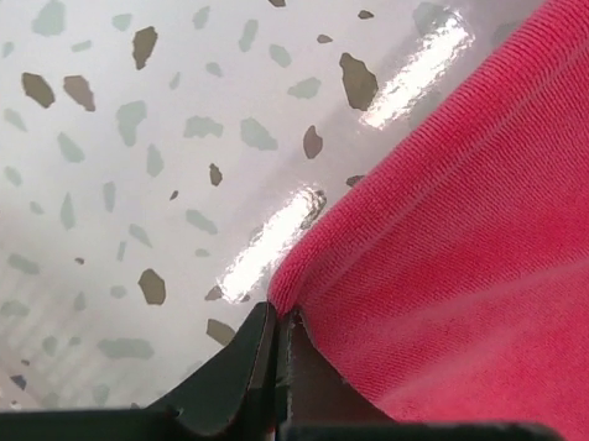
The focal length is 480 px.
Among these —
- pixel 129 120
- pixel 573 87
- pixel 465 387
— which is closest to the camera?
pixel 573 87

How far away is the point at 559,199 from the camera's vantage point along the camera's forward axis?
17.9cm

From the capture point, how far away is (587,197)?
0.592 ft

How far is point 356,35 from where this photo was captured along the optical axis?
205 millimetres

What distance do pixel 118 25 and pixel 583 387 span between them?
26.5cm

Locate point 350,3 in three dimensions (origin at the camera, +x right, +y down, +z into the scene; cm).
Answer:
(2.4, -9.1, 20.4)

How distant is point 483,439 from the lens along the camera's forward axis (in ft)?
0.104

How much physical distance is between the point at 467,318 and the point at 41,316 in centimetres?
21.9

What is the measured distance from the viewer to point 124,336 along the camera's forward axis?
0.830 ft

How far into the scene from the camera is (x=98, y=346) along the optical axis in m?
0.257

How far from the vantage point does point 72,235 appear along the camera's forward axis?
0.820 feet

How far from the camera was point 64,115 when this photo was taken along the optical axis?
0.240 m

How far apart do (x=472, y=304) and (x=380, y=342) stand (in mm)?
40

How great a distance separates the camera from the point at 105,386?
26.0 cm

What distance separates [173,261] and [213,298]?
27mm

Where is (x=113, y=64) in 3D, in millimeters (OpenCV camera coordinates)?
(-86, -74, 231)

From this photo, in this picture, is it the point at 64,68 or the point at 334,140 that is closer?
the point at 334,140

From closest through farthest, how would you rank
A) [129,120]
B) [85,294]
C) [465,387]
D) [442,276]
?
[442,276] < [465,387] < [129,120] < [85,294]

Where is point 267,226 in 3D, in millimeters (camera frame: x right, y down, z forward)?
(-12, 3, 227)

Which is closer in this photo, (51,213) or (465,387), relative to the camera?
(465,387)

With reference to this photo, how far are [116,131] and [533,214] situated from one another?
189mm

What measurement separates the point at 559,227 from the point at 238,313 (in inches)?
5.81

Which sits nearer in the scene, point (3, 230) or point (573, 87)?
point (573, 87)
